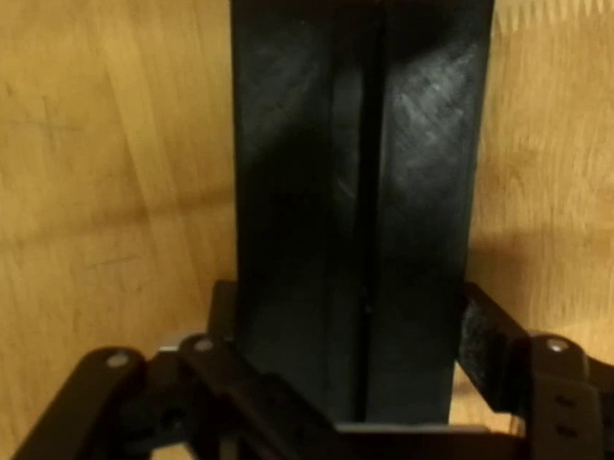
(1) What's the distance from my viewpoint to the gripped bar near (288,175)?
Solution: 135 mm
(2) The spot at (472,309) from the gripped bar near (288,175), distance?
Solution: 64 mm
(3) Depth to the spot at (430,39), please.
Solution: 130 mm
